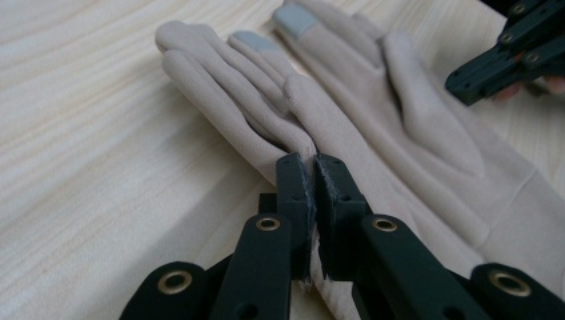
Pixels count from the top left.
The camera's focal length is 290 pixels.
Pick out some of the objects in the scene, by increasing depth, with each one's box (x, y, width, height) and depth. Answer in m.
beige fabric glove: [157, 21, 325, 298], 0.141 m
beige fabric glove: [273, 0, 292, 297], 0.175 m

